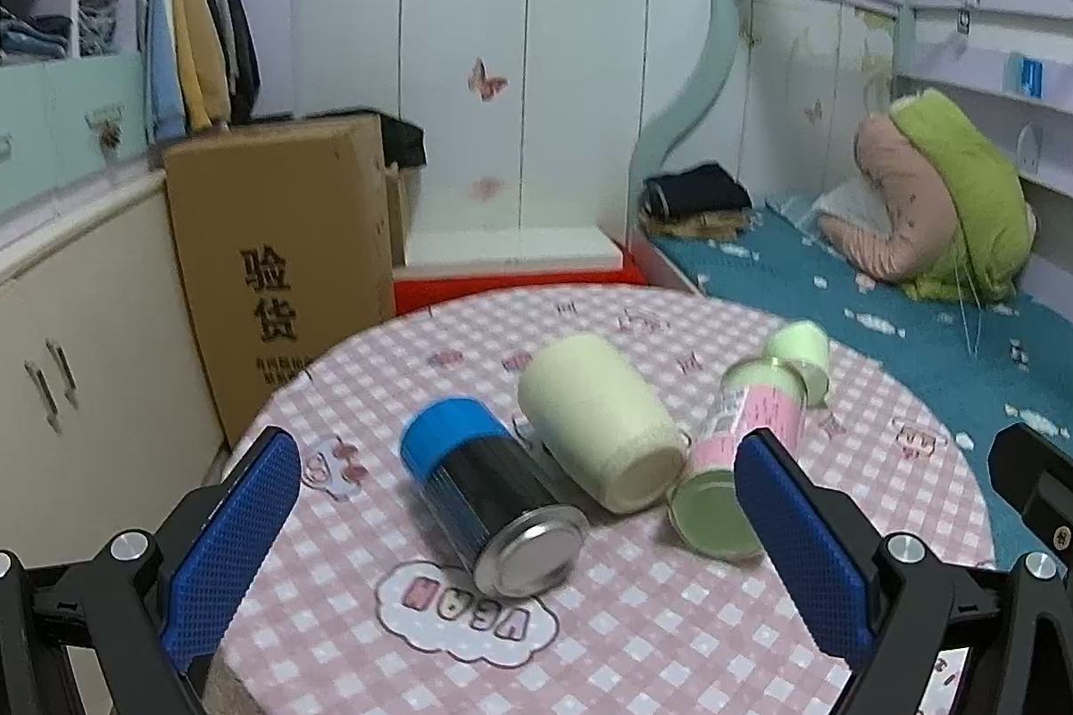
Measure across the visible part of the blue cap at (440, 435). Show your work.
Real span ~ 5.9 cm
Edges: (401, 457), (489, 409)
Span in the image = sqrt((489 - 401)**2 + (457 - 409)**2) = 100 px
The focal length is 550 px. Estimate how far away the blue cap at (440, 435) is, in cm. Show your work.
Distance from the camera = focal length * real span / span in the image = 550 * 5.9 / 100 = 32.5 cm
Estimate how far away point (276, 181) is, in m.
1.01
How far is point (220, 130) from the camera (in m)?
1.27
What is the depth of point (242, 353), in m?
1.17
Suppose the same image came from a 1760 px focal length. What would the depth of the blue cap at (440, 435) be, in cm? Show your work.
Distance from the camera = focal length * real span / span in the image = 1760 * 5.9 / 100 = 103.8 cm
